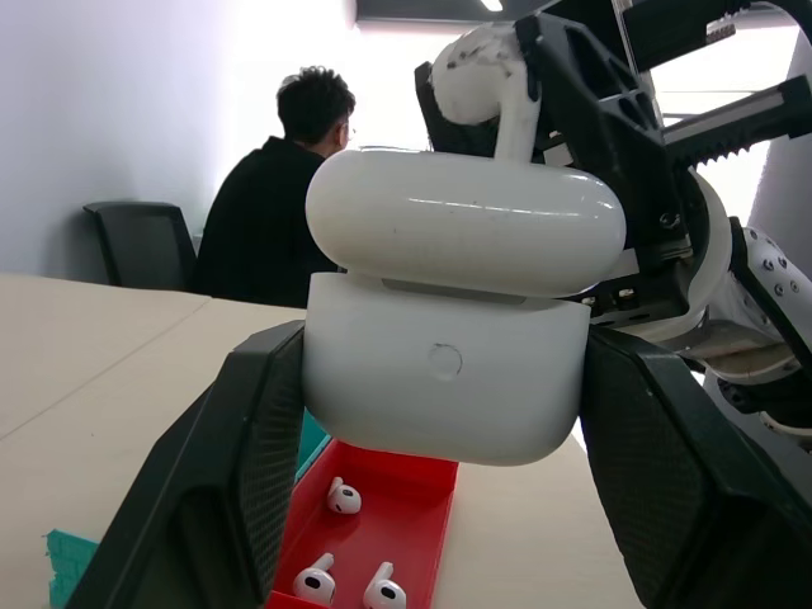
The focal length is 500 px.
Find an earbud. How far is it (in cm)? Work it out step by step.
Pixel: (314, 584)
Opposite edges: (296, 579), (333, 579)
Size in the image = 333 - 296 = 37 px
Physical size: about 1.6 cm
Distance from the camera = focal length * physical size / size in the image = 500 * 1.6 / 37 = 21.6 cm
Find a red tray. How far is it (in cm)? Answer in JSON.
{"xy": [407, 491], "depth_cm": 32.1}
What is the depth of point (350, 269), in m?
0.085
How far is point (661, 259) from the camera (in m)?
0.115
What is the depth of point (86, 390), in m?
0.414
